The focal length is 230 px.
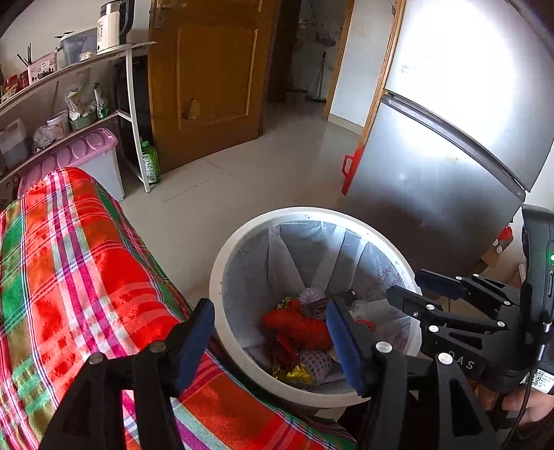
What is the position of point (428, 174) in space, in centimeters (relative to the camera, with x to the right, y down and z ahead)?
(39.5, -13.8, 48.1)

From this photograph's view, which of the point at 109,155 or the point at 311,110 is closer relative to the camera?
the point at 109,155

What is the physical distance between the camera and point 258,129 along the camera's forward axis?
1516mm

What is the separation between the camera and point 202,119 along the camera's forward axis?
3.663 feet

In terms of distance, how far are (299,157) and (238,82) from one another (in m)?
0.64

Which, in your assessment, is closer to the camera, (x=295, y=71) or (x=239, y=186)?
(x=239, y=186)

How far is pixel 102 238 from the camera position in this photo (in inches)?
6.53

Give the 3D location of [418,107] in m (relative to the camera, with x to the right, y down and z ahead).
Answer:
(0.358, -0.304, 0.431)

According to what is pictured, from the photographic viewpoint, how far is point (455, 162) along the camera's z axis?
0.41 meters

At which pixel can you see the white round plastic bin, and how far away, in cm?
[221, 270], 21.3 cm

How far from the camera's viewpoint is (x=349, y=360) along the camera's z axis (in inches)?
2.85

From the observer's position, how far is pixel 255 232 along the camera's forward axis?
0.27 m

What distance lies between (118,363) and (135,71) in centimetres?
128.2

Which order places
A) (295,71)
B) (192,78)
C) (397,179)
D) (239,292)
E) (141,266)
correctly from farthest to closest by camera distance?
(295,71)
(192,78)
(397,179)
(239,292)
(141,266)

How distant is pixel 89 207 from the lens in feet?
0.63

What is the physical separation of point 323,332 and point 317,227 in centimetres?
15.3

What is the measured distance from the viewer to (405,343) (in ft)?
0.62

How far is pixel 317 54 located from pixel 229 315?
12.129ft
